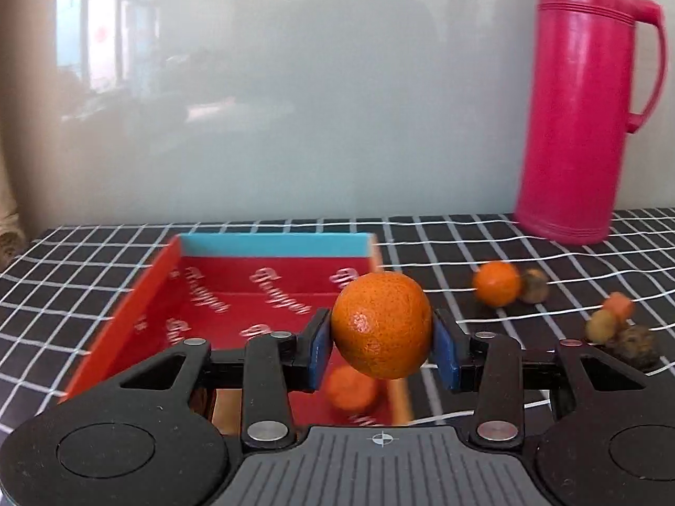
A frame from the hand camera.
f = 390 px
I'm curious how wide the round orange is.
[A] 3.4 cm [B] 1.9 cm [C] 11.1 cm [D] 6.2 cm
A
How far does the camera sit from the round orange?
[A] 12.2 cm [B] 8.6 cm
A
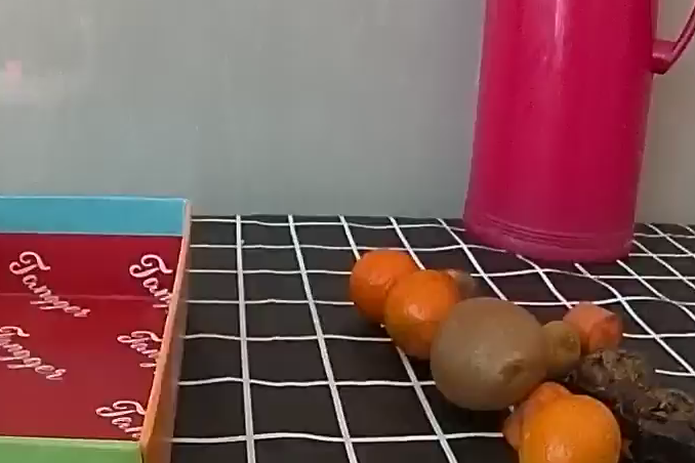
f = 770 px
I'm curious how wide the brown kiwi is.
[A] 10.3 cm [B] 4.8 cm [C] 48.0 cm [D] 22.3 cm
B
How far does the camera sit from the brown kiwi?
[A] 18.7 cm [B] 29.5 cm
B
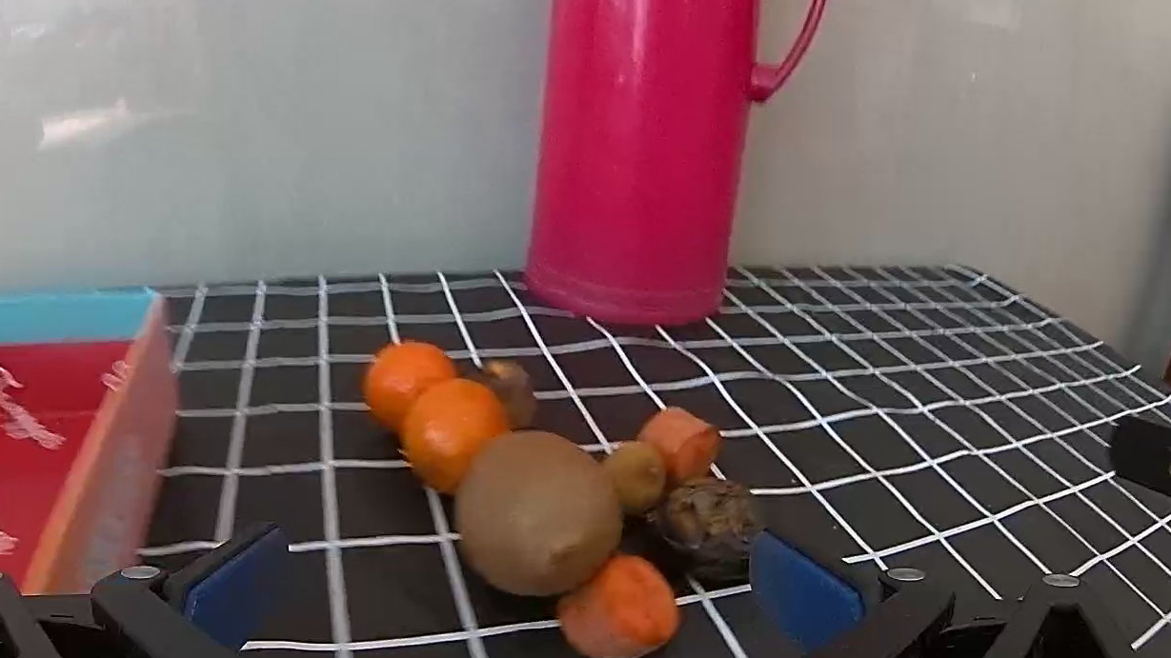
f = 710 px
How far does the camera sit from the brown kiwi?
[A] 11.8 cm [B] 19.5 cm [C] 7.1 cm
B
